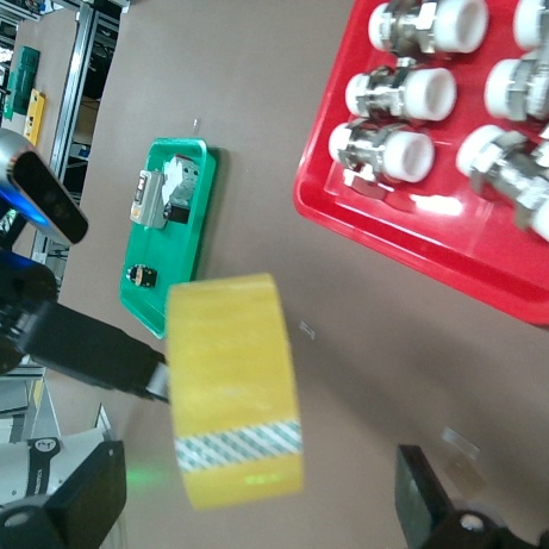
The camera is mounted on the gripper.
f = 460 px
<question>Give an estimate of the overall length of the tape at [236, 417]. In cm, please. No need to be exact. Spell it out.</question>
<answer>ten centimetres</answer>
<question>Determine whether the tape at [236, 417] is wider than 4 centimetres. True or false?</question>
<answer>true</answer>
